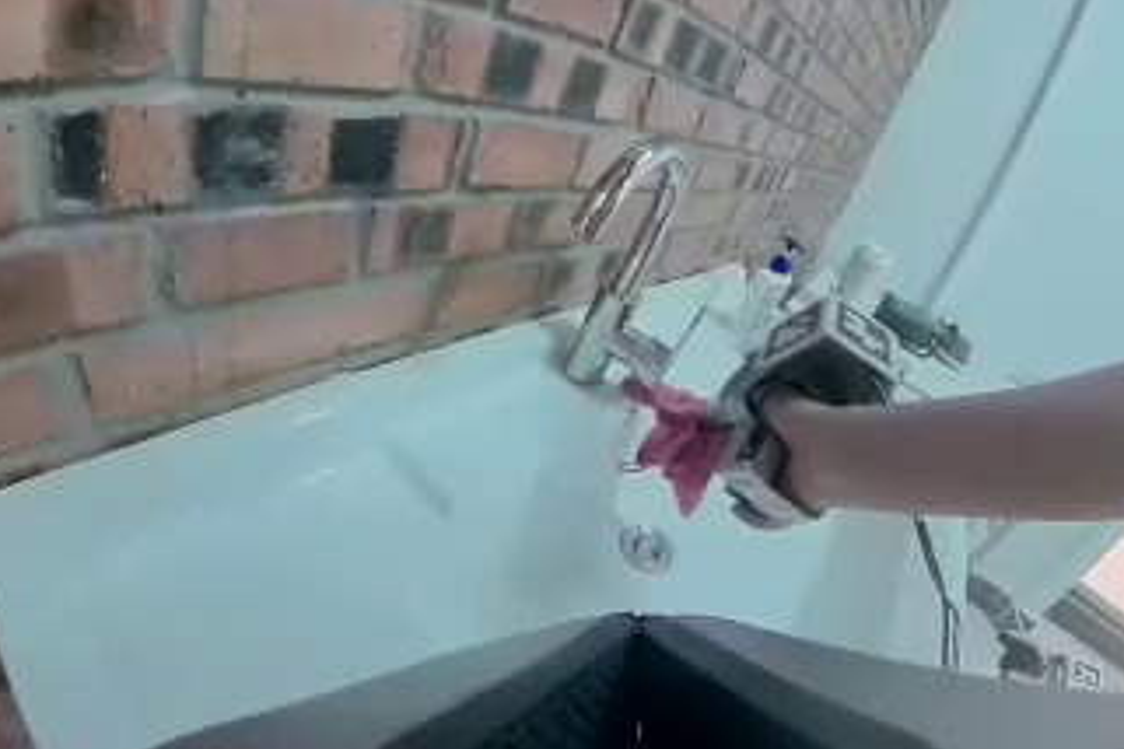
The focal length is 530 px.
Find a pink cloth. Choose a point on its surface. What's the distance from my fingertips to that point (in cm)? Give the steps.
Where the fingertips would meet: pixel (674, 589), depth ≈ 11.0 cm
Pink cloth: pixel (688, 442), depth ≈ 49.0 cm
Forward = object depth - fingertip depth = 49.0 - 11.0 = 38.0 cm
Right of the fingertips ≈ 3.9 cm
Down from the fingertips ≈ 3.7 cm
Distance = √(forward² + right² + down²) = √(38.0² + 3.9² + 3.7²) = 38.4 cm
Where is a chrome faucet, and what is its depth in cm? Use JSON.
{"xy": [607, 334], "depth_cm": 52.0}
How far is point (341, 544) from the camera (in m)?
0.309
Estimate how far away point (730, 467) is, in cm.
37.1
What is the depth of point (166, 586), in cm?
22.4
